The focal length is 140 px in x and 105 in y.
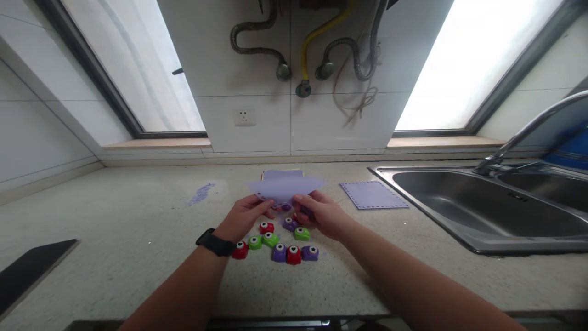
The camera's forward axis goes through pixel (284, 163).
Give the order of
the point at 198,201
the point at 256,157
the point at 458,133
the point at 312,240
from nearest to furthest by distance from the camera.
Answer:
the point at 312,240, the point at 198,201, the point at 256,157, the point at 458,133

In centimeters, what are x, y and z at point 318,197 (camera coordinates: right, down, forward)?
(6.6, 8.9, 28.1)

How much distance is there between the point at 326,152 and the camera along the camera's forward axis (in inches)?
26.31

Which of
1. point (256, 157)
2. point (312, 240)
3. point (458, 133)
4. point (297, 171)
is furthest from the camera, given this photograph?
point (458, 133)

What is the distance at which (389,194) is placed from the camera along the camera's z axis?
45.6 cm

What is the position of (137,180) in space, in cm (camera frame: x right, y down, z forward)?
(-63.0, 9.8, 61.5)

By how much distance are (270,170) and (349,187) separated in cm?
32.0

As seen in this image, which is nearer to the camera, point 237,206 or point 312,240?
point 237,206

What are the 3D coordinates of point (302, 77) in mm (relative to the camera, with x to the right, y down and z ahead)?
(60, -384, 483)

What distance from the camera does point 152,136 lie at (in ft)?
2.834

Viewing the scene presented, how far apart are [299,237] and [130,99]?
45.78 inches

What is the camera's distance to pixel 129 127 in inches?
30.44

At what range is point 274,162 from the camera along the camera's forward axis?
70.2 cm

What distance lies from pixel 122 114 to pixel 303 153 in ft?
3.138

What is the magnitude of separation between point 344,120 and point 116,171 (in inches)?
44.83

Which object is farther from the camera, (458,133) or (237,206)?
(458,133)

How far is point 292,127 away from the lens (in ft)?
1.995

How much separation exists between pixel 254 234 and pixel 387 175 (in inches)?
22.41

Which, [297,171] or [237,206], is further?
[297,171]

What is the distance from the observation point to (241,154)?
2.237 feet

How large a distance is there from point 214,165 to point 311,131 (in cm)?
51.3

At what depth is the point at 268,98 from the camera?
536 millimetres

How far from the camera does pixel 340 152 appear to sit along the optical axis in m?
0.667
